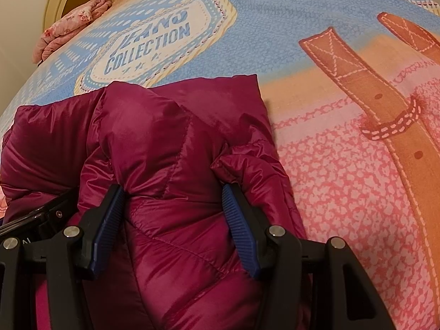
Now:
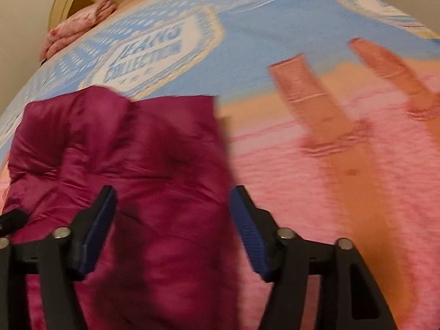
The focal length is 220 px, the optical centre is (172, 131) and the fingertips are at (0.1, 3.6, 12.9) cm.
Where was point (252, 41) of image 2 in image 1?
[272, 18]
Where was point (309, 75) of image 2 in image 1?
[346, 49]
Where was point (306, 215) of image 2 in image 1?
[382, 210]
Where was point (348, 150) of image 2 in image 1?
[407, 130]
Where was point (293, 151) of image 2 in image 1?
[352, 135]
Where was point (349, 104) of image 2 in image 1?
[396, 79]
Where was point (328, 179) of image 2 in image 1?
[396, 165]
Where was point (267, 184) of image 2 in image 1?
[332, 178]
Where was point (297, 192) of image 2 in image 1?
[368, 185]
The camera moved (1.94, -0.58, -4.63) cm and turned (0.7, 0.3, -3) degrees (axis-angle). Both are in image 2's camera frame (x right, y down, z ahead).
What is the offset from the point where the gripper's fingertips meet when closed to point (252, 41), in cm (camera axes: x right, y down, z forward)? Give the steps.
Same point in image 1: (272, 18)
Lens distortion: too large to triangulate
Depth ≈ 28.3 cm
Right of the camera ≈ 11.7 cm
Down from the camera ≈ -13.0 cm
Offset = (right, down, depth) − fingertips = (11.7, -13.0, 28.3) − (0.1, 3.6, 12.9) = (11.6, -16.6, 15.4) cm
Would closing now pinch that exact spot? no
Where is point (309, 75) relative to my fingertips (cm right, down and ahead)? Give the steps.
Same point in image 1: (346, 49)
Lens distortion: too large to triangulate
Depth ≈ 19.2 cm
Right of the camera ≈ 14.4 cm
Down from the camera ≈ -5.9 cm
Offset = (right, down, depth) − fingertips = (14.4, -5.9, 19.2) − (0.1, 3.6, 12.9) = (14.3, -9.5, 6.3) cm
Would closing now pinch that exact spot? no
